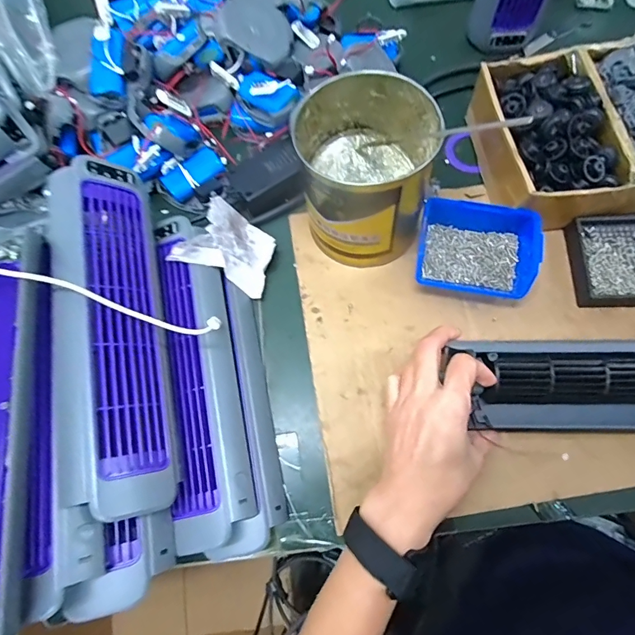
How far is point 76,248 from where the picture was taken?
0.331 meters

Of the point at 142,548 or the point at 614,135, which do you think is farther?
the point at 614,135

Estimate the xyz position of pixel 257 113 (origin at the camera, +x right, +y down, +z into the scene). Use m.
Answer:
(-0.067, -0.229, 0.462)

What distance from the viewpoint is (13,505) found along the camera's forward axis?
0.811 feet

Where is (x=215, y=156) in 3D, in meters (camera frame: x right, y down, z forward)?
(-0.114, -0.180, 0.459)

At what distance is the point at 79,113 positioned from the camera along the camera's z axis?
0.456 m

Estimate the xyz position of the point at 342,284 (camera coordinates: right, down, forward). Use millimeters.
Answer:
(27, -33, 414)

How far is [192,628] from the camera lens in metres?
0.868

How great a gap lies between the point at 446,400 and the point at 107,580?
0.881 ft

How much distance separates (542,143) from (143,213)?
1.250 feet

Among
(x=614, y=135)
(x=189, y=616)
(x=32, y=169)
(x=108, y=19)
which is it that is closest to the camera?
(x=614, y=135)

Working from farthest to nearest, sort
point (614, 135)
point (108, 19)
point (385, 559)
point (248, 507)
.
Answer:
1. point (108, 19)
2. point (614, 135)
3. point (248, 507)
4. point (385, 559)

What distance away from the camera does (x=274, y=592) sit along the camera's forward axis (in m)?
0.463

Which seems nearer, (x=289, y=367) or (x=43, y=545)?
(x=43, y=545)

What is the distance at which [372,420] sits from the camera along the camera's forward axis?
1.206ft

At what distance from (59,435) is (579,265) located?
0.474 meters

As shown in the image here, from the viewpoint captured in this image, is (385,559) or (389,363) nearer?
(385,559)

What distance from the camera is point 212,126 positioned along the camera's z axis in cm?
49.9

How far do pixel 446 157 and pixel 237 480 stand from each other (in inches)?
15.99

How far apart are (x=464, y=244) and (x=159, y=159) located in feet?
1.107

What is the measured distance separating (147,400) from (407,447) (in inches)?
7.88

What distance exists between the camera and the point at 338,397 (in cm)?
37.7

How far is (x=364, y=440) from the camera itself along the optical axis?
0.360m
